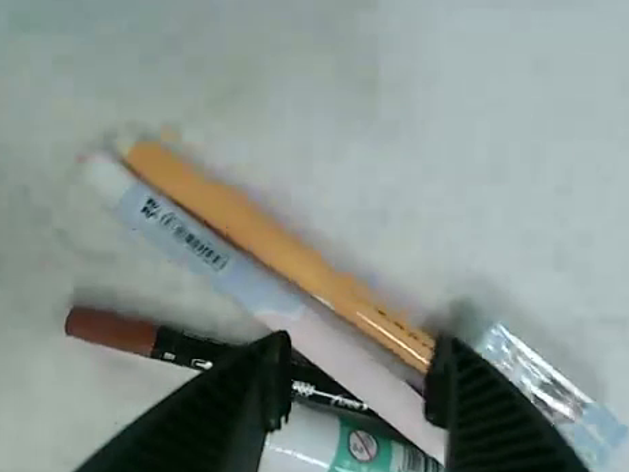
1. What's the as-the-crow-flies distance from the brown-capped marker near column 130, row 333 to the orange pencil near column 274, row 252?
1.9 inches
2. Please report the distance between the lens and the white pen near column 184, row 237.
7.1 inches
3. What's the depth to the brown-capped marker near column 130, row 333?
7.1 inches
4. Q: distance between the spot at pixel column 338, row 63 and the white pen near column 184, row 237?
2.7 inches
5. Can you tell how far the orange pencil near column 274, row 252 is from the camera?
7.3 inches
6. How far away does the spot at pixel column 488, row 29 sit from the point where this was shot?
7.4 inches
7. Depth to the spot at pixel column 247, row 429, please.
4.2 inches
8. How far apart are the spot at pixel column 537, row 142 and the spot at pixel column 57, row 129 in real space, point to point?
5.7 inches
